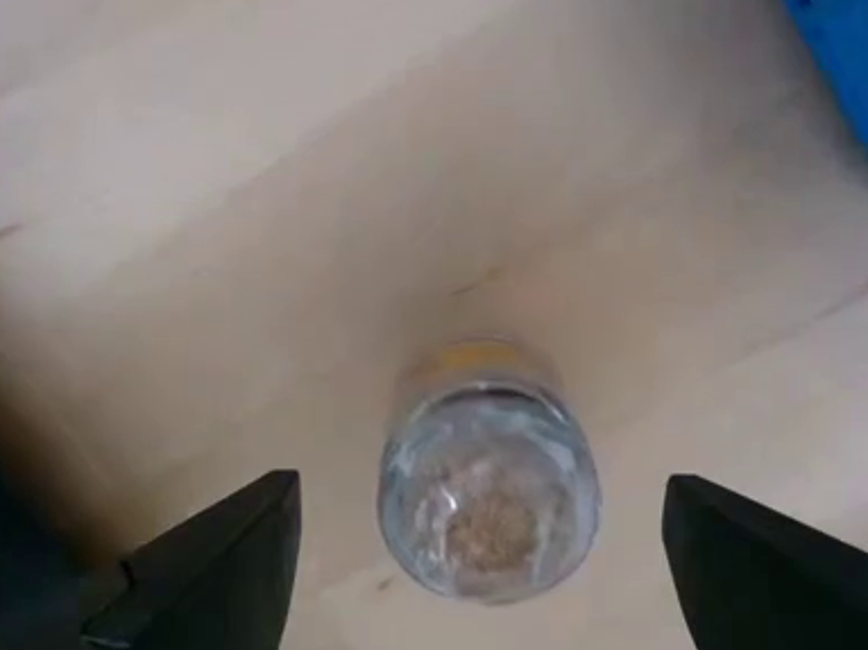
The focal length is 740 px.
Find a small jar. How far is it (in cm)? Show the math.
Position in the image: (488, 472)
Endpoints: (381, 471), (594, 471)
Span in pixels = 594 - 381 = 213 px
Actual span ≈ 3.7 cm
Distance = focal length * actual span / span in pixels = 740 * 3.7 / 213 = 12.9 cm
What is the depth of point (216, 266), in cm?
17.0
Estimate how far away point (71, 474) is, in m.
0.187
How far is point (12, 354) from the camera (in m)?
0.178
